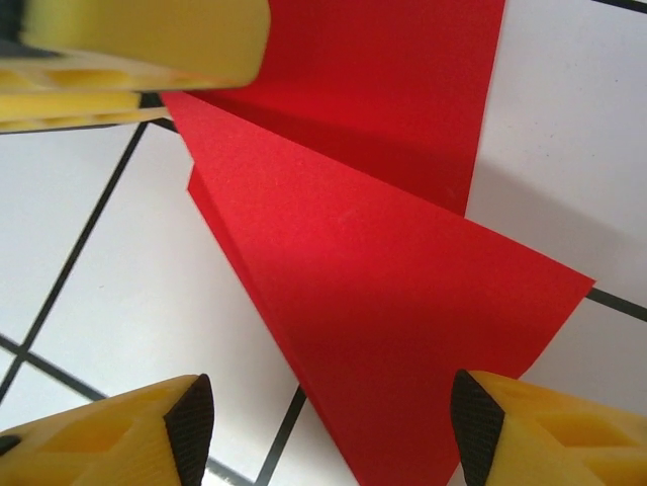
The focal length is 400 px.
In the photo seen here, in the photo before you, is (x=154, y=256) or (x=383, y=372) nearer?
(x=383, y=372)

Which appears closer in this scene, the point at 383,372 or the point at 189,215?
the point at 383,372

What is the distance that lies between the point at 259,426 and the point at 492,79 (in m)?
0.142

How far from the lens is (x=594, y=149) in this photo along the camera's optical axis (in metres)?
0.130

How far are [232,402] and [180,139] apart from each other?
0.320 ft

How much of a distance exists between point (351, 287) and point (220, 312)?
4.8 centimetres

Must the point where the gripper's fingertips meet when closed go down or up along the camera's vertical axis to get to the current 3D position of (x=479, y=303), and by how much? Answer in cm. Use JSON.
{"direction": "up", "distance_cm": 1.8}

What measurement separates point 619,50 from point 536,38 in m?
0.027

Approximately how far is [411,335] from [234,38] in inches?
3.65

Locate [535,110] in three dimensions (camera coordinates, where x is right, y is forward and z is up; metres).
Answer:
(0.072, 0.135, 0.046)

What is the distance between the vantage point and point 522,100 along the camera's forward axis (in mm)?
136

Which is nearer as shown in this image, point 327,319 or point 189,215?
point 327,319

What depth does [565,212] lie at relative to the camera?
0.128 m

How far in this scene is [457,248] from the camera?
12.1 centimetres

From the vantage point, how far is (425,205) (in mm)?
121

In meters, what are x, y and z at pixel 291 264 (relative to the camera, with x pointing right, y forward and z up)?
(-0.010, 0.121, -0.005)

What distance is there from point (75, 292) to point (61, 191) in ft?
0.133

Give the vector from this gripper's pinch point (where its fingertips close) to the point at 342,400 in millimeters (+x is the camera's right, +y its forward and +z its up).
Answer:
(4, 29, -12)

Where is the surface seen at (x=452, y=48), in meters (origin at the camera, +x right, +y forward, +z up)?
(0.046, 0.141, 0.071)

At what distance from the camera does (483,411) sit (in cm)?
7.6

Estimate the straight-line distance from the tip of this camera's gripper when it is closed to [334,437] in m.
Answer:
0.039

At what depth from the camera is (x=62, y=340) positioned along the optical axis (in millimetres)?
144

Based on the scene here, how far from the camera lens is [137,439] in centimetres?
6.3

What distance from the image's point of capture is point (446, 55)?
14.1cm

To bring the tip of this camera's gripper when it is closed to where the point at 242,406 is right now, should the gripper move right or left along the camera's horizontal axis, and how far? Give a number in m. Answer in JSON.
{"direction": "left", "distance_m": 0.029}
